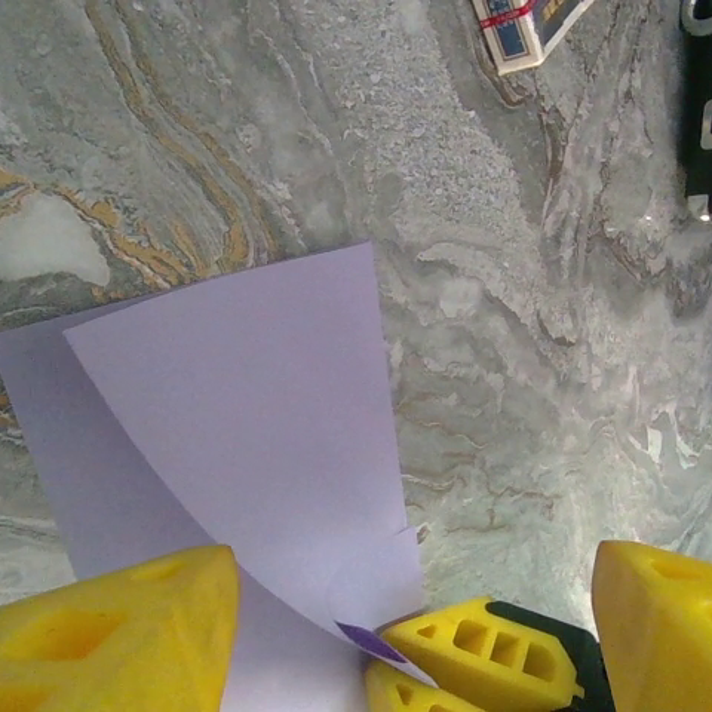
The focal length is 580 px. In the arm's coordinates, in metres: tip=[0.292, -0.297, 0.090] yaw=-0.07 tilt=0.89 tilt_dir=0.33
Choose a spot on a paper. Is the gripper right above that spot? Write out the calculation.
Paper: at (217, 408)
Going straight down, the gripper lands at: (186, 472)
Error right in the picture: about 0.009 m
Error up in the picture: about 0.015 m
Picture right, in the arm's axes = (cos(yaw), sin(yaw)) = (cos(-0.07), sin(-0.07)) = (0.998, -0.070)
Picture up, in the arm's axes = (-sin(yaw), cos(yaw)) = (0.070, 0.998)
Move = error right * picture right + error up * picture up = 0.009 * (0.998, -0.070) + 0.015 * (0.070, 0.998) = (0.010, 0.014) m
Goal = tip + move = (0.292, -0.297) + (0.010, 0.014) = (0.302, -0.283) m
Length of the move = sqrt(0.010^2 + 0.014^2) = 0.017 m
Lined up (within 0.02 m)? 0.017 < 0.02, so yes
